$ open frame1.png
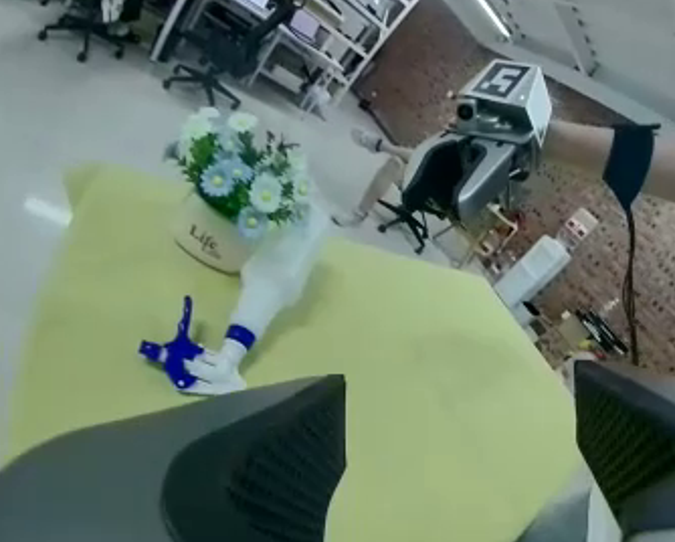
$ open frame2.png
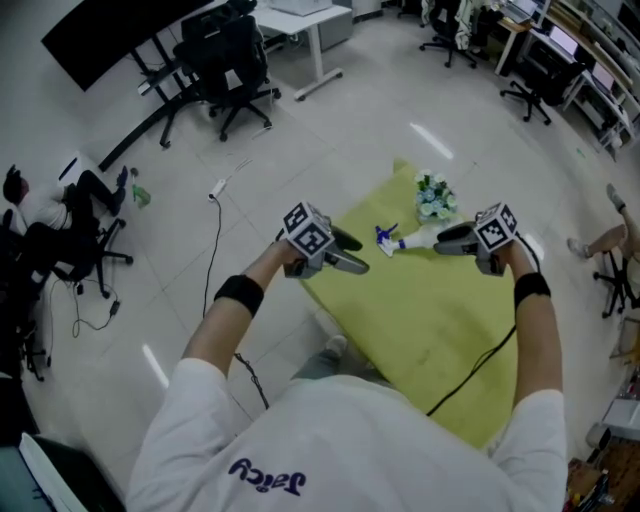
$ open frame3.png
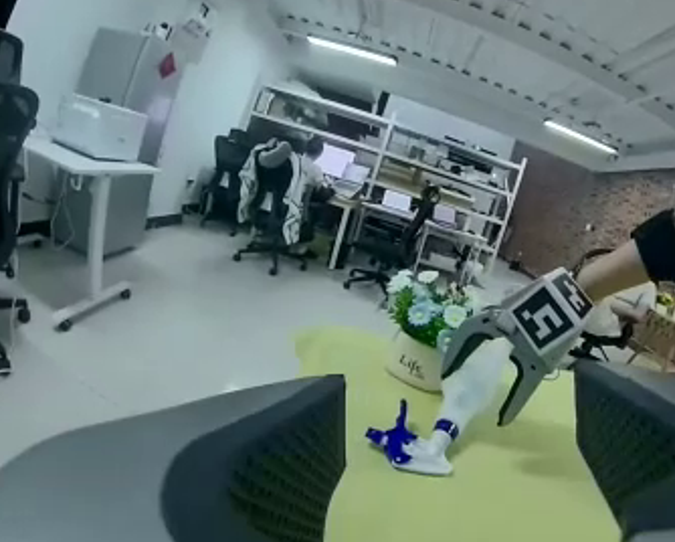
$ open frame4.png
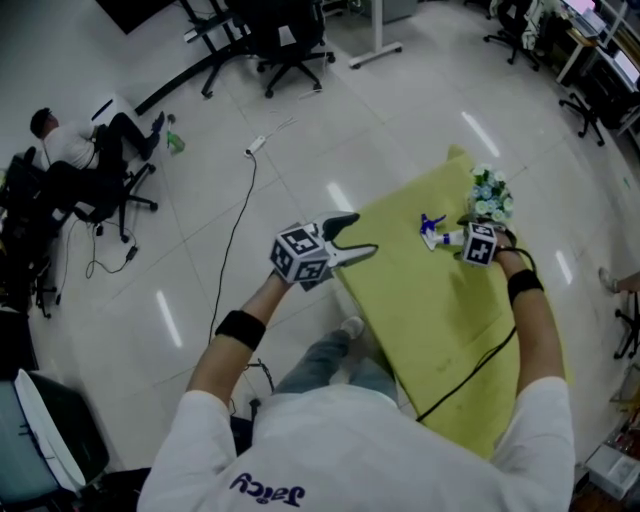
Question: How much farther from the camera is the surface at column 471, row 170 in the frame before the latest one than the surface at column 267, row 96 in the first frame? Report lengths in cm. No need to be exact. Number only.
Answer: 65

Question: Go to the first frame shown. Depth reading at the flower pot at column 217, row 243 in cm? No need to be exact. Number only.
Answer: 39

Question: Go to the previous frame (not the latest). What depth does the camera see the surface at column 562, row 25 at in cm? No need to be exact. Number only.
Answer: 151

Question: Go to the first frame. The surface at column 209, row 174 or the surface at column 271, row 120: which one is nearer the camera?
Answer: surface at column 209, row 174

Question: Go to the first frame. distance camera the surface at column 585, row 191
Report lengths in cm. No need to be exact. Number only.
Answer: 234

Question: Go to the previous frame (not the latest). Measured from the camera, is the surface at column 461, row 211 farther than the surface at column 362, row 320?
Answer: Yes

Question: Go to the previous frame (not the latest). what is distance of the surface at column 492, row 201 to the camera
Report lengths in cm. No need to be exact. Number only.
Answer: 406

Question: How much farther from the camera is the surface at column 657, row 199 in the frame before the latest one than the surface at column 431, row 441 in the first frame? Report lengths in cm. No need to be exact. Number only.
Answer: 185

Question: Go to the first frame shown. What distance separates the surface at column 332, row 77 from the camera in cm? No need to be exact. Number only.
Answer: 338

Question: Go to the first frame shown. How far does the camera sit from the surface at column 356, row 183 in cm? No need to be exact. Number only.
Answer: 286

